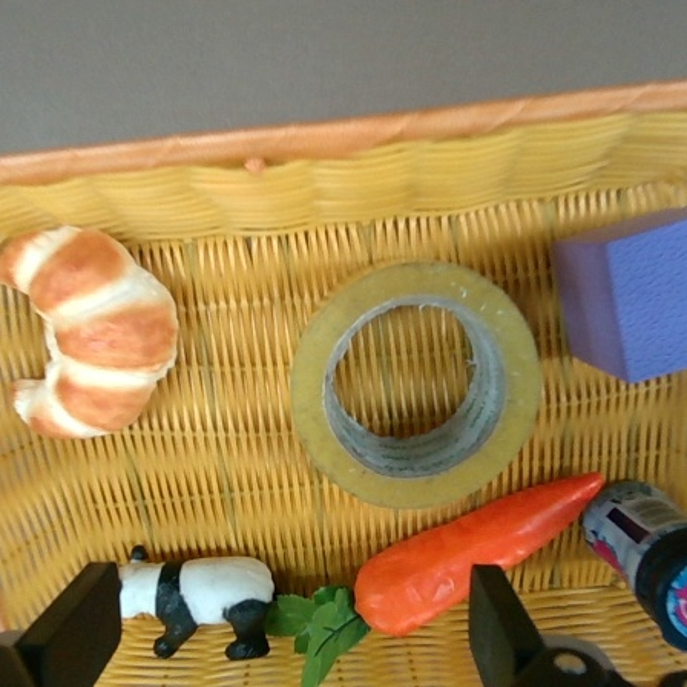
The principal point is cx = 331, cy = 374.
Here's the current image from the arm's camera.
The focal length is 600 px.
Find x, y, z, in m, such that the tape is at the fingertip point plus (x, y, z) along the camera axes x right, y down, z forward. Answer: [0.056, -0.019, 0.112]
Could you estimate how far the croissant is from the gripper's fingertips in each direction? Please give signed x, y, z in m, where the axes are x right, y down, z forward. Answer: [-0.086, -0.090, 0.089]
